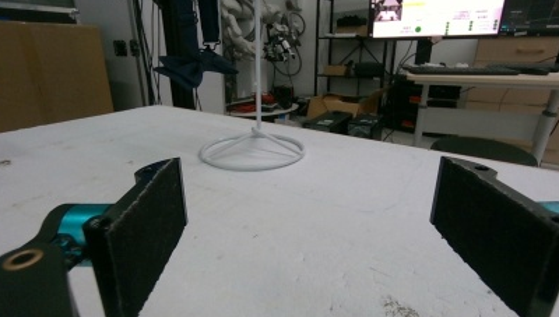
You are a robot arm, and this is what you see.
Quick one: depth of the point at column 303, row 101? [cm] Depth: 315.6 centimeters.
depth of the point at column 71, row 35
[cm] Estimated at 140.0 centimeters.
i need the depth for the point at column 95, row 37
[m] It's roughly 1.501 meters from the lens.
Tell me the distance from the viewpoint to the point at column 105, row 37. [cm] Roughly 182.3 centimeters.
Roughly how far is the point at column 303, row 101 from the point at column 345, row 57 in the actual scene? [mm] 658 millimeters
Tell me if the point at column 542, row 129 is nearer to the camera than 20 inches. No
